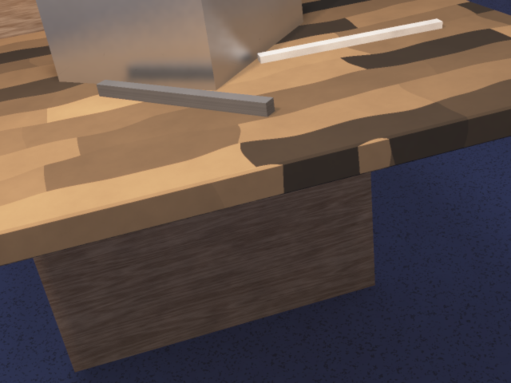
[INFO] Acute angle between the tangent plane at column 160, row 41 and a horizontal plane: 90°
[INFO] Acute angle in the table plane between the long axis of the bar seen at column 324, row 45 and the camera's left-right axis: 13°
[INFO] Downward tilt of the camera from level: 30°
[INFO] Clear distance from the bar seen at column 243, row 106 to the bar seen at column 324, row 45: 11.8 centimeters
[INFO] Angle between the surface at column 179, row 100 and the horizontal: 90°
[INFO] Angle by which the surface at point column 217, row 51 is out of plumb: 0°
